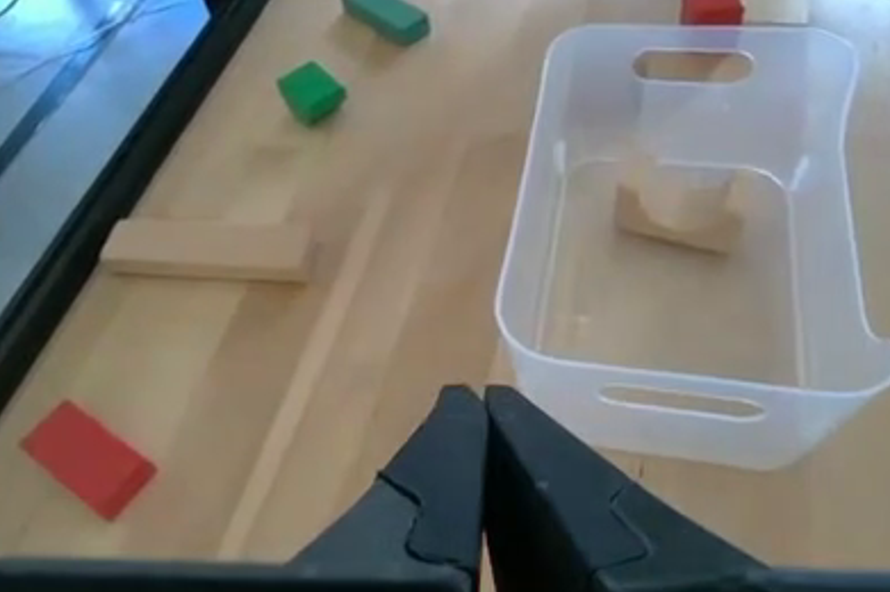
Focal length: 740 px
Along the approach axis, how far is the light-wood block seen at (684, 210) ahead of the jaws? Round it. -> 28 centimetres more.
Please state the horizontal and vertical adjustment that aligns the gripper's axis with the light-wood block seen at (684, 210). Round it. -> You'd move 13 centimetres to the right and 3 centimetres down.
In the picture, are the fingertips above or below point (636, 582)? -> In the picture, the fingertips are above point (636, 582).
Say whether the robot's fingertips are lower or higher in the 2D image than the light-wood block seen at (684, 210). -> In the 2D image, the robot's fingertips appear lower than the light-wood block seen at (684, 210).
